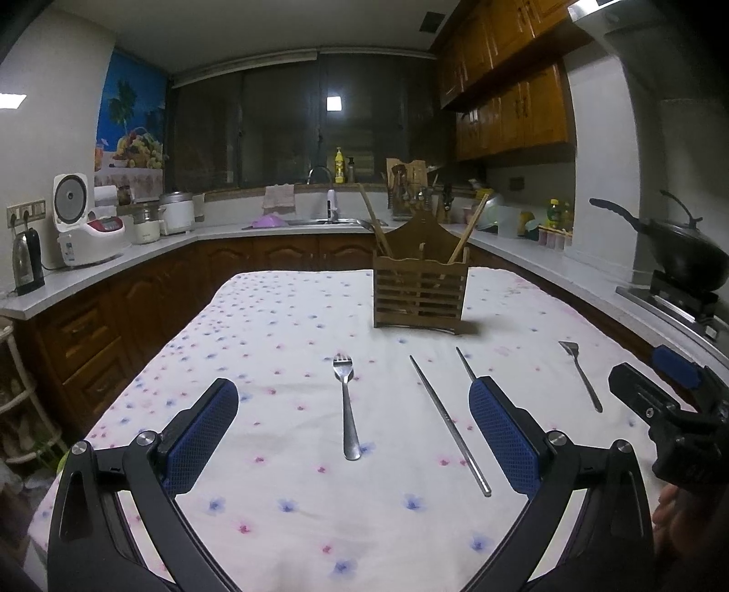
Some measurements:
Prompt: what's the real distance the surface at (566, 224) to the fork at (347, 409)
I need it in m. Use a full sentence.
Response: The straight-line distance between the surface at (566, 224) and the fork at (347, 409) is 1.380 m.

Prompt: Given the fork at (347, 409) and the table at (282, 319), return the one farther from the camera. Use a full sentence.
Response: Between the fork at (347, 409) and the table at (282, 319), the one lying at greater depth is the table.

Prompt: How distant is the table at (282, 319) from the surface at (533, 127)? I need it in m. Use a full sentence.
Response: The table at (282, 319) lies at a distance from the surface at (533, 127) of about 1.296 m.

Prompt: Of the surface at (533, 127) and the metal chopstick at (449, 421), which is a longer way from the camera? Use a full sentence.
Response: As for the surface at (533, 127) and the metal chopstick at (449, 421), the farther away is the surface at (533, 127).

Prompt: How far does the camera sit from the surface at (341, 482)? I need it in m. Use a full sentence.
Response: The surface at (341, 482) lies at roughly 0.187 m from the camera.

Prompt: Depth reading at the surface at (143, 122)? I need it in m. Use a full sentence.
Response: Looking through the camera, the surface at (143, 122) is about 1.376 m away.

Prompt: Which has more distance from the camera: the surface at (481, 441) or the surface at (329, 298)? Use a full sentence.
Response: In terms of distance to the camera, between the surface at (329, 298) and the surface at (481, 441) the larger belongs to the surface at (329, 298).

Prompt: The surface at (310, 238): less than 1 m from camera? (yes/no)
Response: No.

